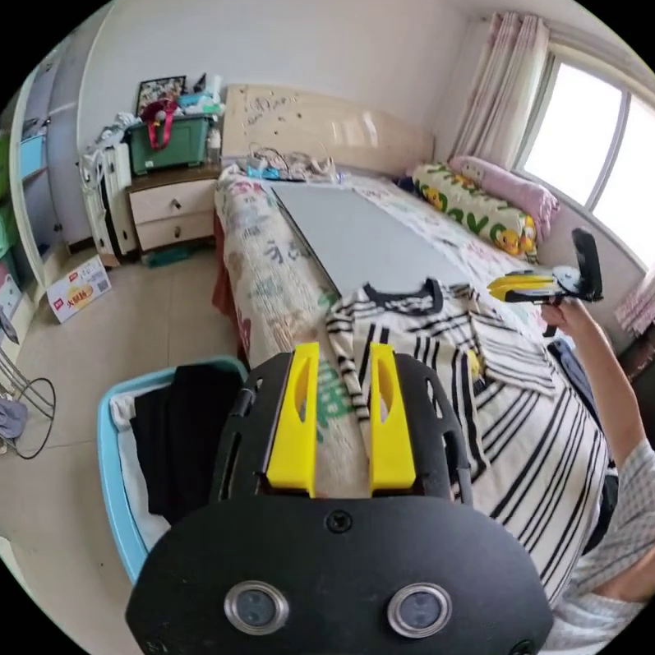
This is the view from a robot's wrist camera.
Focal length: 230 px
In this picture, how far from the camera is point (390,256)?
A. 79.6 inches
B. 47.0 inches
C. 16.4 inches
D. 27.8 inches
D. 27.8 inches

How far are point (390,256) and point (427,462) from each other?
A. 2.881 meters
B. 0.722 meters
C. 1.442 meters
B. 0.722 meters

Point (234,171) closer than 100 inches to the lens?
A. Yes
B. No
A. Yes

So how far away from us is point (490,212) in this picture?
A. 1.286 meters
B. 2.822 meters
A. 1.286 meters

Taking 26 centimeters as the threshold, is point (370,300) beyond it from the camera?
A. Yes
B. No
A. Yes

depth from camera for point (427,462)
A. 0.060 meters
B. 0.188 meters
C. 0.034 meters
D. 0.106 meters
A. 0.060 meters

